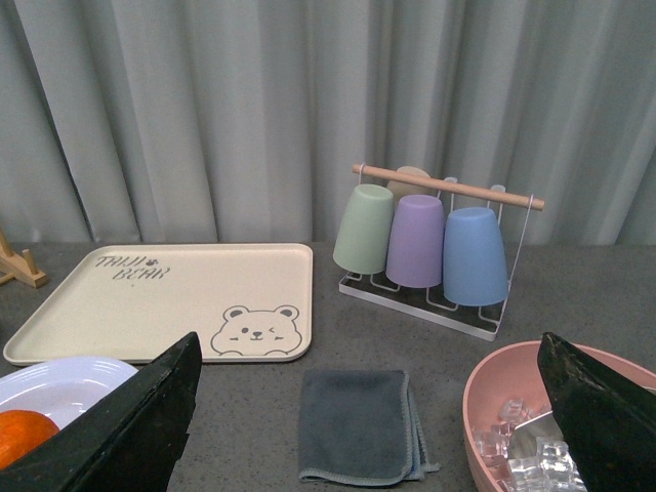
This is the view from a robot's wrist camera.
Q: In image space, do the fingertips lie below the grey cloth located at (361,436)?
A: no
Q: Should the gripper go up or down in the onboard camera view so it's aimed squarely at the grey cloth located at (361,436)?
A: down
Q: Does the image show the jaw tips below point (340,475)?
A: no
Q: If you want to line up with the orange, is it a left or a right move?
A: left
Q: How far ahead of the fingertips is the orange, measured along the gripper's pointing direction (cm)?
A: approximately 15.0cm
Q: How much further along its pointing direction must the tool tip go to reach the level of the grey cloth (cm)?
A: approximately 18.3cm
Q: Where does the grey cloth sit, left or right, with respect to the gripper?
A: right
